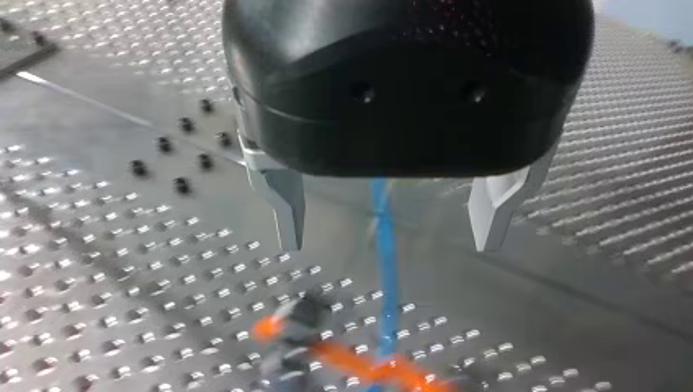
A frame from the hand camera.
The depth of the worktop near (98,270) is 26.3cm.
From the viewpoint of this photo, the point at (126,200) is 30.2cm away.
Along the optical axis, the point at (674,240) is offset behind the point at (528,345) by 12.1cm.
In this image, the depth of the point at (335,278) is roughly 30.3cm.
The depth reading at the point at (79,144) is 32.8cm.
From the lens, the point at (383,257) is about 32.6cm away.
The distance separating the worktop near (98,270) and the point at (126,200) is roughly 5.5cm.
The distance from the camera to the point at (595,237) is 40.0cm.
